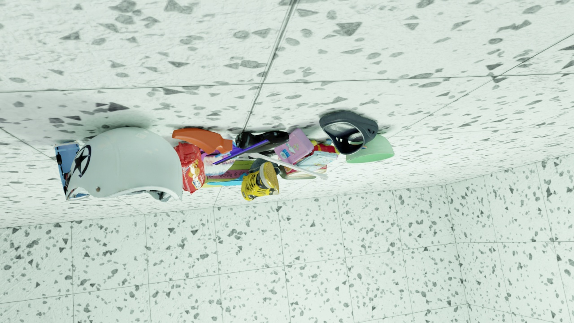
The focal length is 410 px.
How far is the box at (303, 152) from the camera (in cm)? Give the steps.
Opposite edges: (289, 135), (335, 159)
Physical size parallel to the image plane ≈ 14.9 cm
Apparent size = √((335 − 289)² + (159 − 135)²) = 52 px
Distance from the camera = focal length × physical size / apparent size = 410 × 14.9 / 52 = 117.5 cm
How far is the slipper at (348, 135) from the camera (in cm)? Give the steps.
Opposite edges: (330, 111), (357, 151)
Physical size parallel to the image plane ≈ 12.6 cm
Apparent size = √((357 − 330)² + (151 − 111)²) = 48 px
Distance from the camera = focal length × physical size / apparent size = 410 × 12.6 / 48 = 107.6 cm
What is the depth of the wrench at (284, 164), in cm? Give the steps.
Opposite edges: (250, 153), (328, 178)
Physical size parallel to the image plane ≈ 24.2 cm
Apparent size = √((328 − 250)² + (178 − 153)²) = 82 px
Distance from the camera = focal length × physical size / apparent size = 410 × 24.2 / 82 = 121.0 cm
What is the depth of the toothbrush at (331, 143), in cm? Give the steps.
Opposite edges: (324, 142), (366, 146)
Physical size parallel to the image plane ≈ 12.4 cm
Apparent size = √((366 − 324)² + (146 − 142)²) = 42 px
Distance from the camera = focal length × physical size / apparent size = 410 × 12.4 / 42 = 121.0 cm
